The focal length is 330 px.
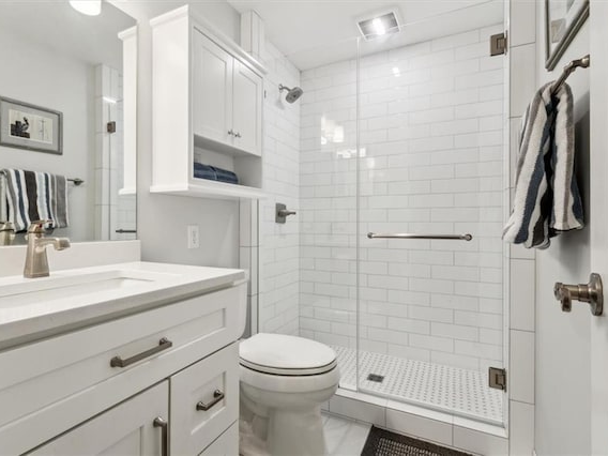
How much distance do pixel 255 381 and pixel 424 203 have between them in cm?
160

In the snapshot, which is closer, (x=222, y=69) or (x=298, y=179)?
(x=222, y=69)

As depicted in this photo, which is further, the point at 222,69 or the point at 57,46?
the point at 222,69

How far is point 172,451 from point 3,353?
47 centimetres

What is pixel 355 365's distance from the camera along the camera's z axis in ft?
7.27

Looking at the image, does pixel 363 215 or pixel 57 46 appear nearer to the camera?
pixel 57 46

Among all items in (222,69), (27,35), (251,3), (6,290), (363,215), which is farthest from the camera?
(363,215)

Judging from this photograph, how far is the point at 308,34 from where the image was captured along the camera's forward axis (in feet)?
7.47

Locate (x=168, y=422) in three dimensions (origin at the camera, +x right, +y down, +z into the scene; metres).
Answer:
(-0.32, 0.46, 0.77)

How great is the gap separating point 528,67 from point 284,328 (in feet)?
6.69

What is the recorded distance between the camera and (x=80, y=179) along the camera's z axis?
3.83 feet

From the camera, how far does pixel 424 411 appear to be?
172 cm

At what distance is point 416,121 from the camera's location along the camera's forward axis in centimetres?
233

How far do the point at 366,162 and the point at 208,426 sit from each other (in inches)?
77.0

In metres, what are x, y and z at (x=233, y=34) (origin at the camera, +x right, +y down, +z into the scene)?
(-0.42, -1.16, 1.98)

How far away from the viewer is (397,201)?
2360mm

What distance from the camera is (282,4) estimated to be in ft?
6.43

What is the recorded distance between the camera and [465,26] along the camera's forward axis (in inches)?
84.8

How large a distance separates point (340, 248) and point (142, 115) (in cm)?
155

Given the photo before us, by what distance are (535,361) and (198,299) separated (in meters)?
1.45

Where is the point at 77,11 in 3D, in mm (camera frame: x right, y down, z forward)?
(-810, -775, 1165)

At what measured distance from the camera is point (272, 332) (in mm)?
2274

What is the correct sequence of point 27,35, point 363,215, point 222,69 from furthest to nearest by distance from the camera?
1. point 363,215
2. point 222,69
3. point 27,35
